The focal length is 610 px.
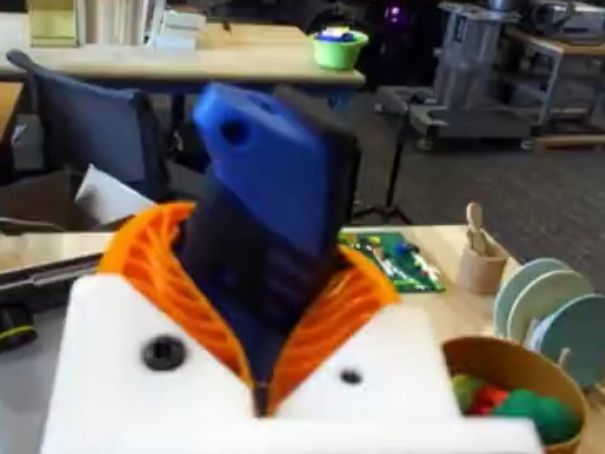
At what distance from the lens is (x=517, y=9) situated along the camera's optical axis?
163.53 inches

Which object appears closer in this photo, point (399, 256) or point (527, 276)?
point (527, 276)

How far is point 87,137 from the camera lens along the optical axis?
158.5 cm

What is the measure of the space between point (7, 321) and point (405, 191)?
10.448 feet

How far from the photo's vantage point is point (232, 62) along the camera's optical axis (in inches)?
80.96

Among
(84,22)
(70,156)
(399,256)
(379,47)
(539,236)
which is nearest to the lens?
(399,256)

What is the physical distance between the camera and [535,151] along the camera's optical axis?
421.3 cm

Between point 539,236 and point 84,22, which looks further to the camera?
point 539,236

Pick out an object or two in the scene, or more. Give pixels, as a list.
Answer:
- barrel [272,214]

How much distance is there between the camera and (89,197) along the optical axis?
1.146 meters

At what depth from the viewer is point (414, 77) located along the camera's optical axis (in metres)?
4.715

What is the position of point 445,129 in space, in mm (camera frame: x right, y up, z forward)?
(899, 620, 3909)

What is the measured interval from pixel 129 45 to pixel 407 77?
3.016m

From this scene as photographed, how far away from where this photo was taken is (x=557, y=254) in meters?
2.973

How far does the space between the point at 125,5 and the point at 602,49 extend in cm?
334.5

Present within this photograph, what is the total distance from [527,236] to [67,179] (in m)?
2.514

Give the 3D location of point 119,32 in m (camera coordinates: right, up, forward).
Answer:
(-0.640, 0.678, 2.049)

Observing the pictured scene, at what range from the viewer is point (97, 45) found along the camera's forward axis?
204.1 centimetres
